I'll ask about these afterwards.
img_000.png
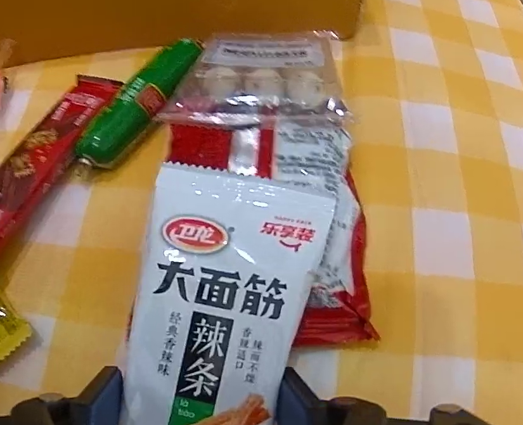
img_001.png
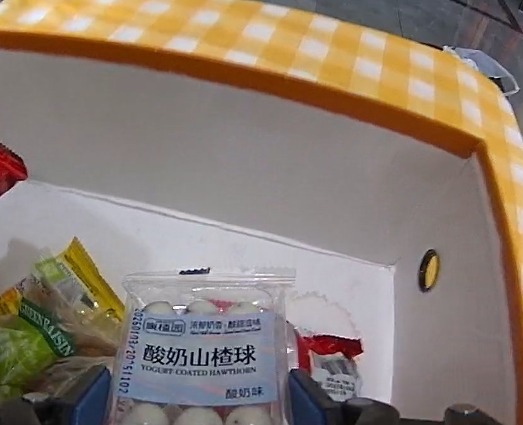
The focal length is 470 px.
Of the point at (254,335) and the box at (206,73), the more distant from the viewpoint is the box at (206,73).
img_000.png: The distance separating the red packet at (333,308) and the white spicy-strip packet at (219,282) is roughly 47 mm.
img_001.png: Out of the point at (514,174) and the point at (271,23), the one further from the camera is the point at (271,23).
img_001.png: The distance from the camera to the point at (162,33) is 419 mm.
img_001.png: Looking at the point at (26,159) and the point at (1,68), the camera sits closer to the point at (1,68).
